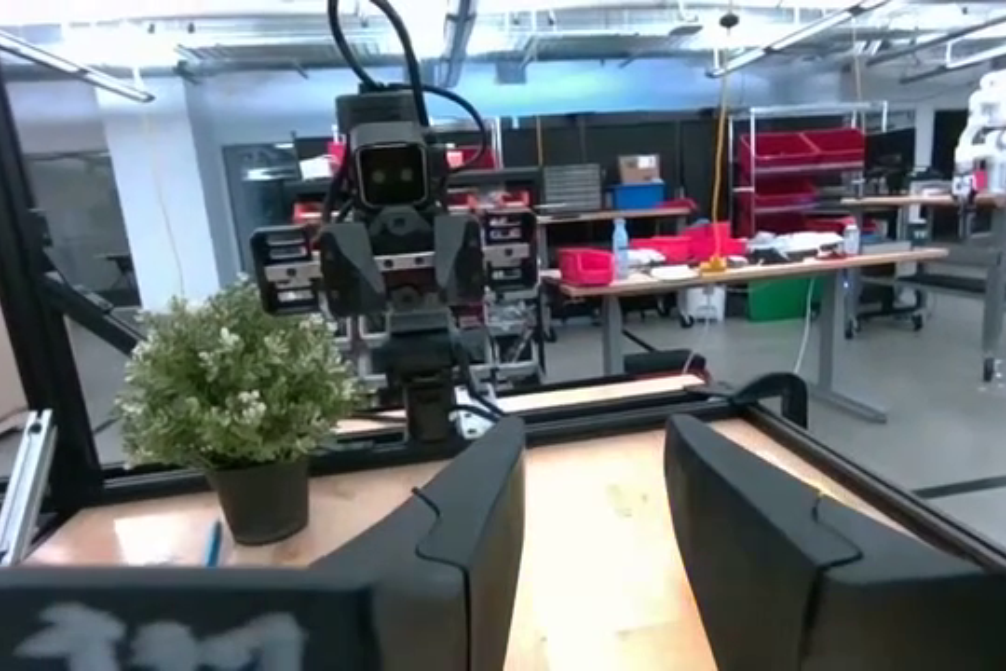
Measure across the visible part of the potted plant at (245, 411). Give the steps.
Actual size ≈ 15.5 cm
Edge pixels: (128, 360), (318, 444)
Size in the image = √((318 − 128)² + (444 − 360)²) = 208 px
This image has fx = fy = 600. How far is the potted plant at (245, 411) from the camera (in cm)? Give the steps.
Depth = focal length × actual size / size in the image = 600 × 15.5 / 208 = 44.7 cm
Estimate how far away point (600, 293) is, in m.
2.386
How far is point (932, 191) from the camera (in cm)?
353.7
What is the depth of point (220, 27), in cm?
437.6
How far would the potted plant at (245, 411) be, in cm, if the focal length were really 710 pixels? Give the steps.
Depth = focal length × actual size / size in the image = 710 × 15.5 / 208 = 52.9 cm
